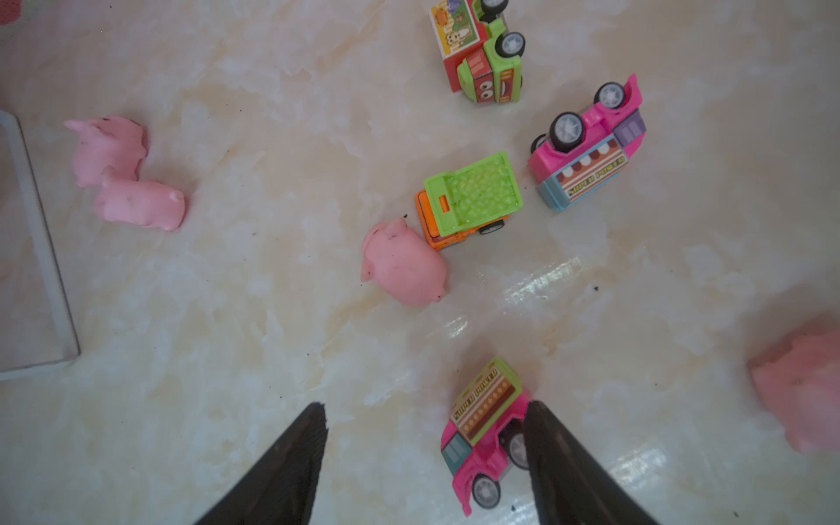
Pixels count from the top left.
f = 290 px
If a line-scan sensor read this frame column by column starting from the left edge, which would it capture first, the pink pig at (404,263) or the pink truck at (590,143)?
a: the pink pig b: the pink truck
a
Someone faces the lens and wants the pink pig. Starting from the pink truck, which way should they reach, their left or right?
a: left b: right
b
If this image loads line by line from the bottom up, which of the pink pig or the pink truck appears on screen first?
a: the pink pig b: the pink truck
a
